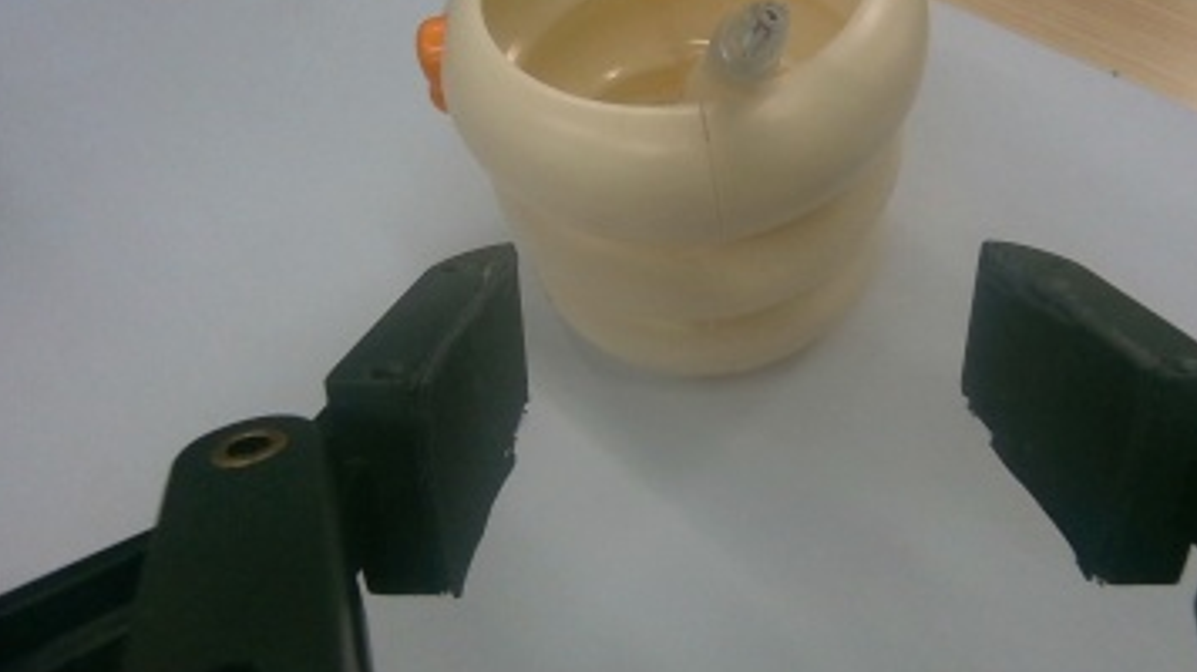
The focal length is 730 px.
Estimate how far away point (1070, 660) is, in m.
0.17
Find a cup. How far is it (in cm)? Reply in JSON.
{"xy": [697, 149], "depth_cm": 13.0}
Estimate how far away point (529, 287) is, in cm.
22.7
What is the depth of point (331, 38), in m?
0.29
